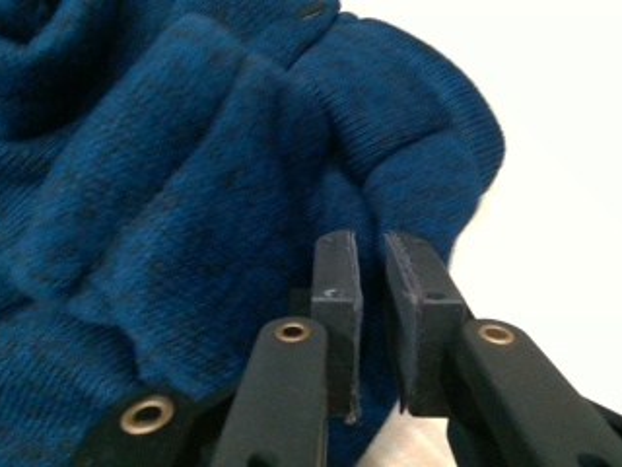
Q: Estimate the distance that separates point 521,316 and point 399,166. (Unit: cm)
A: 6.3
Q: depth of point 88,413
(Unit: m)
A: 0.101
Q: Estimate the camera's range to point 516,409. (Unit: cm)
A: 5.3
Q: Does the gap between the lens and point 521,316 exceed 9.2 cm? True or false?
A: true
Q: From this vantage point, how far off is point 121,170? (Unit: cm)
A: 9.3
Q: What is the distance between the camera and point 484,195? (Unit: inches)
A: 5.7
